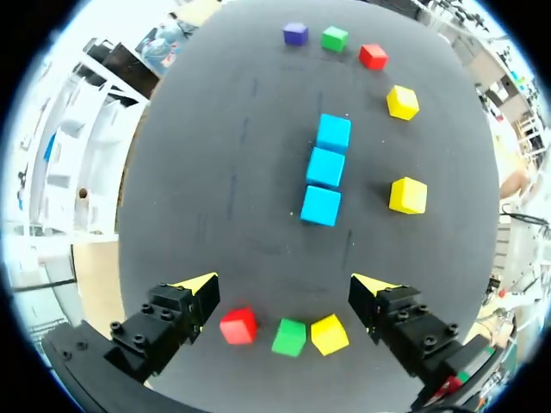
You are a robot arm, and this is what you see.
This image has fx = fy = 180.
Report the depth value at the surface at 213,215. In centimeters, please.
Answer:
19.5 centimeters
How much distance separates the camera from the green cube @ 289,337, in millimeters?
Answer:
151 millimeters
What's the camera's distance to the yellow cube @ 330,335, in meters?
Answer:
0.146 meters
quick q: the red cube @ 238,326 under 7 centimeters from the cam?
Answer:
No
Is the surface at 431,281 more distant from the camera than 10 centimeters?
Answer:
Yes
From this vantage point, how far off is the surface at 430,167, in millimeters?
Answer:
170 millimeters
